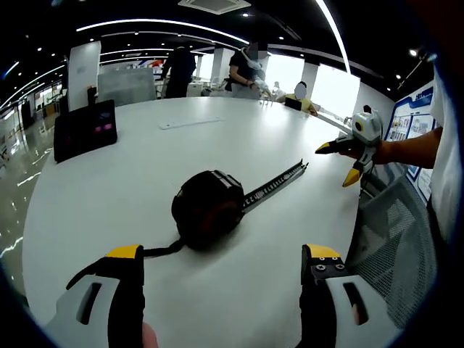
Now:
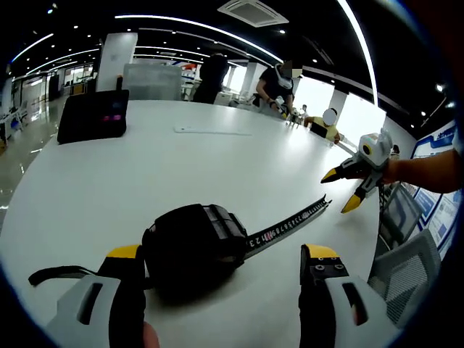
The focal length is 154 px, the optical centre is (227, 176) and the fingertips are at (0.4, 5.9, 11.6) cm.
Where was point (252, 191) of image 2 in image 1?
[239, 165]
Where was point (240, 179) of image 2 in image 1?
[228, 157]
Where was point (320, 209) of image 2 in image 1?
[299, 170]
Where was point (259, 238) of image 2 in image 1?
[252, 197]
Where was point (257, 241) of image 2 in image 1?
[251, 199]
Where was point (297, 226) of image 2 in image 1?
[281, 185]
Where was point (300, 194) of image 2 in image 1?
[280, 161]
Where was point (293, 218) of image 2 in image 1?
[277, 180]
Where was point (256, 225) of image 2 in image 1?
[248, 188]
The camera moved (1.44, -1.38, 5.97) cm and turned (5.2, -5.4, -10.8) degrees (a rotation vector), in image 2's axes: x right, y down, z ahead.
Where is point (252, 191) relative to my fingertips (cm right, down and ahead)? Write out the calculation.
Same point in image 1: (239, 165)
Lens distortion: small
With the camera's turn undone = (239, 165) rotated by (-5.2, 5.4, 10.8) degrees = (254, 183)
Parallax in y = 183 - 191 = -8 px, too small to triangulate
Depth by eye ≈ 29.2 cm
Right of the camera = (x - centre x) × depth / focal length = (252 - 227) × 29.2 / 154 = 4.7 cm
Down from the camera = (y - centre y) × depth / focal length = (191 - 176) × 29.2 / 154 = 2.8 cm
Offset = (right, down, depth) - fingertips = (4.7, 2.8, 29.2) - (0.4, 5.9, 11.6) = (4.3, -3.1, 17.6) cm
Between the fingers? no
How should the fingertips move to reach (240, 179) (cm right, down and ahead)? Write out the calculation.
Same point in image 1: (228, 157)
Lens distortion: small
With the camera's turn undone = (228, 157) rotated by (-5.2, 5.4, 10.8) degrees = (245, 173)
Parallax in y = 173 - 179 = -6 px, too small to triangulate
Depth by eye ≈ 31.6 cm
Right of the camera = (x - centre x) × depth / focal length = (240 - 227) × 31.6 / 154 = 2.7 cm
Down from the camera = (y - centre y) × depth / focal length = (179 - 176) × 31.6 / 154 = 0.6 cm
Offset = (right, down, depth) - fingertips = (2.7, 0.6, 31.6) - (0.4, 5.9, 11.6) = (2.3, -5.3, 20.0) cm
Between the fingers? no
